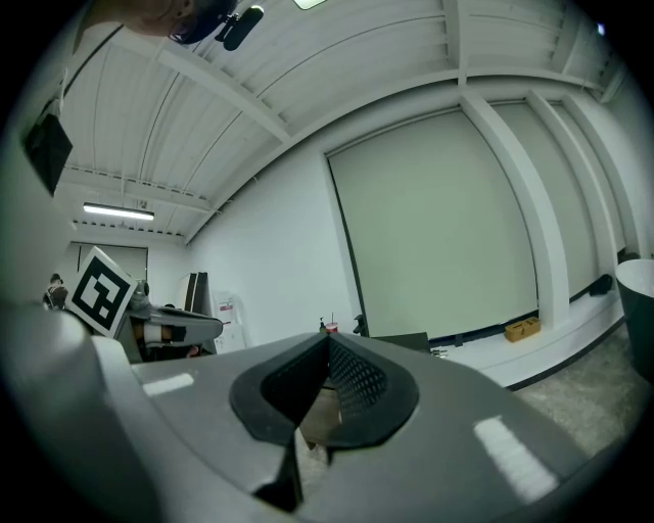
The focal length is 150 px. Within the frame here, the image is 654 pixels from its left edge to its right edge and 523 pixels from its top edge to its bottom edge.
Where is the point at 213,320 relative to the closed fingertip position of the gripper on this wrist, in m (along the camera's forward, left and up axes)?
(0.069, 0.163, -0.033)

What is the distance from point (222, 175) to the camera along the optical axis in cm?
165.7

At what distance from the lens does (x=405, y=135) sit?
3.708ft

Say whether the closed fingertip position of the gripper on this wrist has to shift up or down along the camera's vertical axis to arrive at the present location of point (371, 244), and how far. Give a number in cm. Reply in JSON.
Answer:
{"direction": "up", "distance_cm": 18.1}

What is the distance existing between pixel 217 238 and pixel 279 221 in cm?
149.0

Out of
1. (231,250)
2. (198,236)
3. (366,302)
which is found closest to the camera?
(366,302)

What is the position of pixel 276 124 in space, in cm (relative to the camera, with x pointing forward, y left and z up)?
(111.3, 54.0, 127.5)

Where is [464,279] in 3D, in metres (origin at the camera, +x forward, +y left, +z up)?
(0.945, -0.984, -0.150)

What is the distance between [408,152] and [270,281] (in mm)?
1825

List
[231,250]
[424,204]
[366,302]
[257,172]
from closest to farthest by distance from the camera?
[424,204], [366,302], [257,172], [231,250]

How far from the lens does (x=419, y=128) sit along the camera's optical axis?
1065 millimetres

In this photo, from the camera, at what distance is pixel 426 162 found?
3.489 ft

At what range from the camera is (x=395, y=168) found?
1.185 m

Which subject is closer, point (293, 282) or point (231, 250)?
point (293, 282)

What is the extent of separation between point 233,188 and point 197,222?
1.383 meters

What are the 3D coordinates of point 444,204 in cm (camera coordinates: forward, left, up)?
(101.6, -86.6, 43.1)

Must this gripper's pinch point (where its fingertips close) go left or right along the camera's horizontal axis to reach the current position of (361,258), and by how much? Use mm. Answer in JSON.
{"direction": "right", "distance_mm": 248}

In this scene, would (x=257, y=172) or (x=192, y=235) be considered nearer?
(x=257, y=172)

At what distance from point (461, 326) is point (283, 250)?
1.689 metres

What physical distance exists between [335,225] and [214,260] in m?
2.202

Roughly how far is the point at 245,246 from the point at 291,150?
1.276 metres

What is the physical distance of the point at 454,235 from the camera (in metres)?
0.986

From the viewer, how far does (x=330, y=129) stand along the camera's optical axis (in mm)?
1298

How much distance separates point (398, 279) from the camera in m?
1.181

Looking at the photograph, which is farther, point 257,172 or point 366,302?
point 257,172

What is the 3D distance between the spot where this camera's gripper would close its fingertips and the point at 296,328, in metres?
1.424

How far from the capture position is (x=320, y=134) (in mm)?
1351
